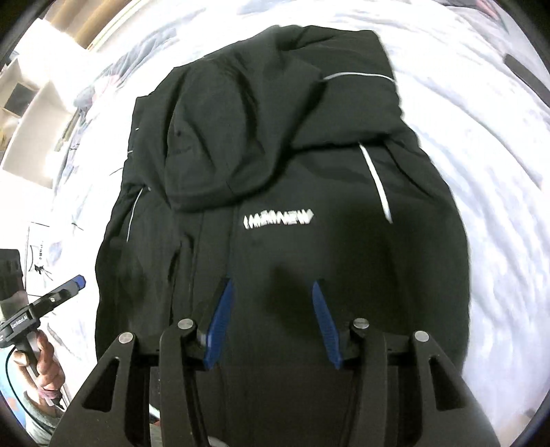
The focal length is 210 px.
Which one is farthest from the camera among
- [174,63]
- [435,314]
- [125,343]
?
[174,63]

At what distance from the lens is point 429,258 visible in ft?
0.481

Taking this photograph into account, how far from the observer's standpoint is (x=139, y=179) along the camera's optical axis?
300 millimetres

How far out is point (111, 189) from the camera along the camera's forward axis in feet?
1.212

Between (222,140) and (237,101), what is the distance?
0.046m

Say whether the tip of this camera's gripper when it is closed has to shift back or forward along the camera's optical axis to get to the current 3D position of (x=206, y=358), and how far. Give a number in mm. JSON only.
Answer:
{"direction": "back", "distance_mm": 67}

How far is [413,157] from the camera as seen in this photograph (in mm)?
169

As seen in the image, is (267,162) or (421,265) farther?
(267,162)

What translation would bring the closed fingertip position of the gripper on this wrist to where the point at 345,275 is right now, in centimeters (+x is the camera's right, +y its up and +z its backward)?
(6.1, -0.4, -4.2)

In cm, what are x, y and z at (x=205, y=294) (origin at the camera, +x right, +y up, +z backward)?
(-7.4, -7.2, -21.3)

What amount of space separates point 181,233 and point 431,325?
28.6 cm

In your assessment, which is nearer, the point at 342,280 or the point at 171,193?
the point at 342,280

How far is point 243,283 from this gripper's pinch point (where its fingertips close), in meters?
0.079

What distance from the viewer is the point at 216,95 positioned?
0.197 metres

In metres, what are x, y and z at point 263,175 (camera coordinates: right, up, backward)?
(-0.011, 0.053, -0.211)

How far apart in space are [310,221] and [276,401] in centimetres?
18.2

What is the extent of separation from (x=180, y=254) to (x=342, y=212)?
0.190 meters

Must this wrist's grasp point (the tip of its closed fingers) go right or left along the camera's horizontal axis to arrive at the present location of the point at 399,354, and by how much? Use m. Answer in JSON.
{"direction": "right", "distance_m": 0.047}

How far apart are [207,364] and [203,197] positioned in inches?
7.49

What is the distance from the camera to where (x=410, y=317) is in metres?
0.139

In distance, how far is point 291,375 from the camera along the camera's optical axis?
15.8 centimetres

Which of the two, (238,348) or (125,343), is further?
(238,348)

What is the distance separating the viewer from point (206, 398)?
0.176m

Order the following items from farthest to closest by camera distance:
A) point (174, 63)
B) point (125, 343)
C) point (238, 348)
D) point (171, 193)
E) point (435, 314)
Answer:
point (174, 63)
point (171, 193)
point (238, 348)
point (435, 314)
point (125, 343)

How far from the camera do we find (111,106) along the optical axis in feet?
1.683

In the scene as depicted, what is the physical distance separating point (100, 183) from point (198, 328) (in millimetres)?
547

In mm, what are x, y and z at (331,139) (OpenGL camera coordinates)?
(61, 93, -202)
